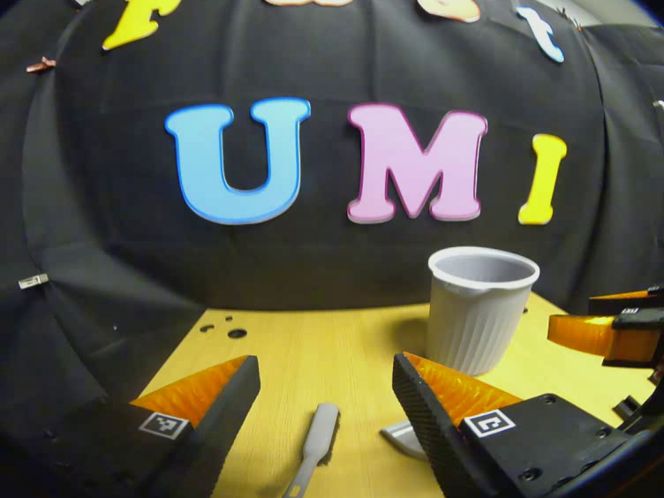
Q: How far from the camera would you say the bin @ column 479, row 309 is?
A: roughly 43.9 centimeters
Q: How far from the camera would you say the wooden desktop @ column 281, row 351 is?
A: roughly 64.2 centimeters
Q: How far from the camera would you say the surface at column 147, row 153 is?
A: roughly 59.8 centimeters
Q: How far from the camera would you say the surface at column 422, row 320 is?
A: roughly 78.6 centimeters
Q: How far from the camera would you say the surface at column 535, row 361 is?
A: roughly 49.1 centimeters
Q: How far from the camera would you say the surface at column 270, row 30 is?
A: roughly 52.8 centimeters
